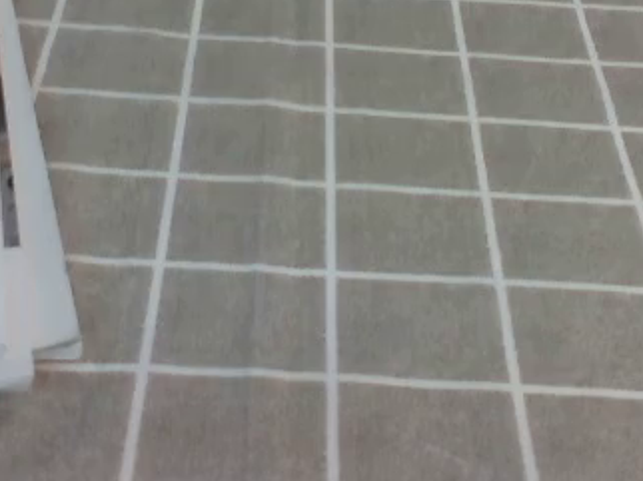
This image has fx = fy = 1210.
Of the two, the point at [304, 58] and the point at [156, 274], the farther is the point at [304, 58].
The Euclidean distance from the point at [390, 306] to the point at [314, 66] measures 11.5 cm.
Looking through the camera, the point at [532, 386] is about 31.7 cm away.
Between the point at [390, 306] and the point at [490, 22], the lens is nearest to the point at [390, 306].
